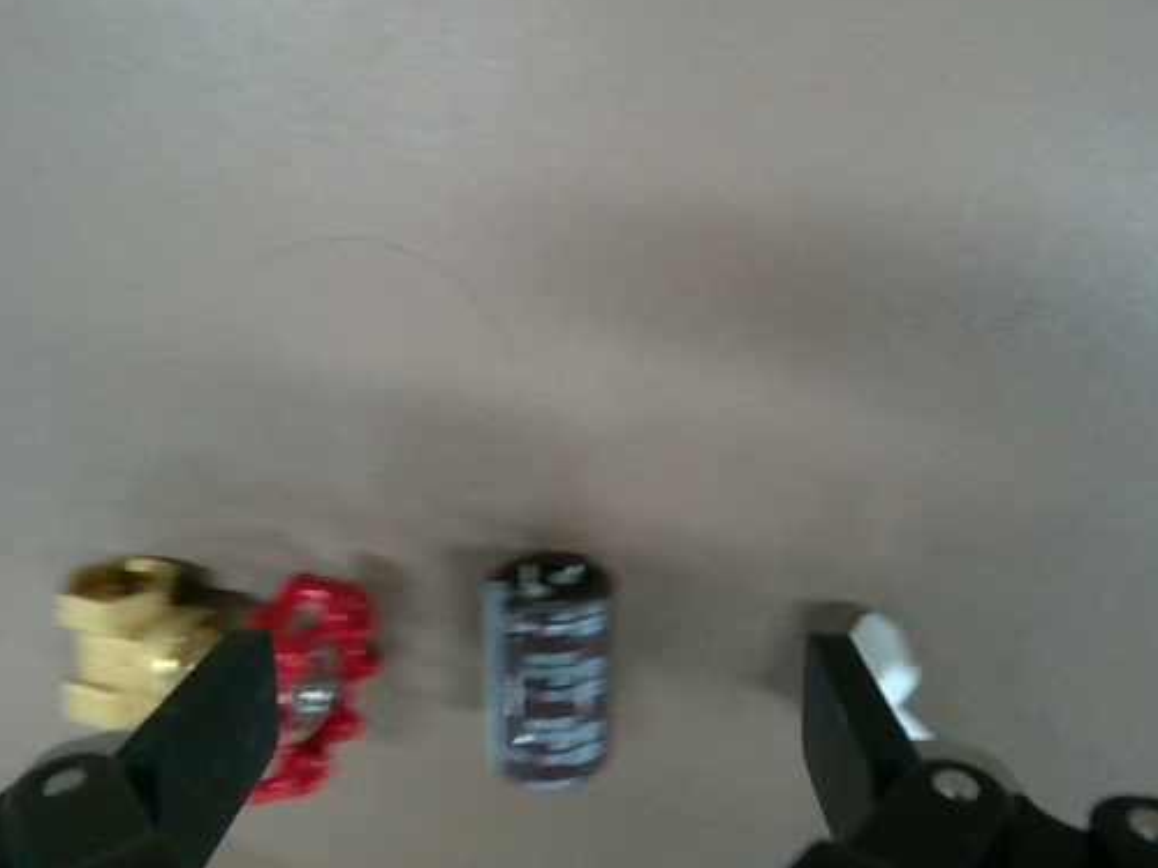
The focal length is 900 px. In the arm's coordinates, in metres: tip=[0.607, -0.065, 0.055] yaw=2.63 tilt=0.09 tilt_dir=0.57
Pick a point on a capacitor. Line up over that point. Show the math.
Capacitor: at (545, 674)
Spot straight below the gripper: (557, 589)
Offset right in the picture ≈ -0.003 m
Offset up in the picture ≈ -0.017 m
Picture right, in the arm's axes = (cos(yaw), sin(yaw)) = (cos(2.63), sin(2.63)) = (-0.872, 0.490)
Picture up, in the arm's axes = (-sin(yaw), cos(yaw)) = (-0.490, -0.872)
Move = offset right * picture right + offset up * picture up = -0.003 * (-0.872, 0.490) + (-0.017) * (-0.490, -0.872) = (0.011, 0.013) m
Goal = tip + move = (0.607, -0.065) + (0.011, 0.013) = (0.618, -0.052) m
Distance to move = sqrt(0.011^2 + 0.013^2) = 0.017 m
Lined up already (within 0.02 m)? 0.017 < 0.02, so yes
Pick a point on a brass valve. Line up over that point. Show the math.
Brass valve: at (128, 651)
Spot straight below the gripper: (557, 589)
Offset right in the picture ≈ -0.102 m
Offset up in the picture ≈ -0.015 m
Picture right, in the arm's axes = (cos(yaw), sin(yaw)) = (cos(2.63), sin(2.63)) = (-0.872, 0.490)
Picture up, in the arm's axes = (-sin(yaw), cos(yaw)) = (-0.490, -0.872)
Move = offset right * picture right + offset up * picture up = -0.102 * (-0.872, 0.490) + (-0.015) * (-0.490, -0.872) = (0.096, -0.037) m
Goal = tip + move = (0.607, -0.065) + (0.096, -0.037) = (0.703, -0.102) m
Distance to move = sqrt(0.096^2 + (-0.037)^2) = 0.103 m
Lined up already (within 0.02 m)? 0.103 >= 0.02, so no
